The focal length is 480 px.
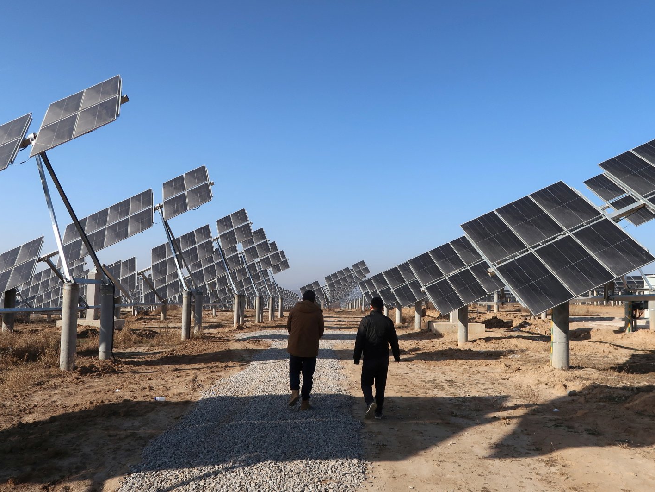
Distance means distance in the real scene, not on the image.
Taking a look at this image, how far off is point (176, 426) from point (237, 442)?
1.37m

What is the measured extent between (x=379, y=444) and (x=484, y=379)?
19.7 ft

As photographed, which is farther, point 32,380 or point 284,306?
point 284,306

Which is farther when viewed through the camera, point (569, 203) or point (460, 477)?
point (569, 203)

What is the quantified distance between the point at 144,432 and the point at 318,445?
2.53m

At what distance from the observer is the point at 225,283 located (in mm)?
40206

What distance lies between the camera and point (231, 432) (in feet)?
21.4

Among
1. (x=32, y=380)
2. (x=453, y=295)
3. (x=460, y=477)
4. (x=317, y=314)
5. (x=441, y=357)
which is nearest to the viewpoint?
(x=460, y=477)

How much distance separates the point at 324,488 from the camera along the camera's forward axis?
475 cm

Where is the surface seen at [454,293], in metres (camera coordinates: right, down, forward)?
(5.16, 1.91, 19.41)

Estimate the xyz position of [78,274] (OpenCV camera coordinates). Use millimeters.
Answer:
(-18063, 2074, 34920)

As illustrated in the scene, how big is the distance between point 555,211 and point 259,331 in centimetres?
1813

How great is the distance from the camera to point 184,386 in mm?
10142

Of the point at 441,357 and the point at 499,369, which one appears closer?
the point at 499,369

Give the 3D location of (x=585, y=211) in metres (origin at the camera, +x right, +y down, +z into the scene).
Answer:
(6.89, -0.93, 12.76)

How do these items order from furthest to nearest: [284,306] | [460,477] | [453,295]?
[284,306] → [453,295] → [460,477]

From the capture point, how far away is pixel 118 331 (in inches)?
812

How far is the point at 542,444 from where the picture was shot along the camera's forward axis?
626cm

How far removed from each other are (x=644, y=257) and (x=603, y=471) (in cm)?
672

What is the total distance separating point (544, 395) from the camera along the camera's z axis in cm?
928

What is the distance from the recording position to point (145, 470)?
16.9ft

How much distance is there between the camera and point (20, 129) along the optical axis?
12807mm

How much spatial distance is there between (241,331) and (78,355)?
12.7m
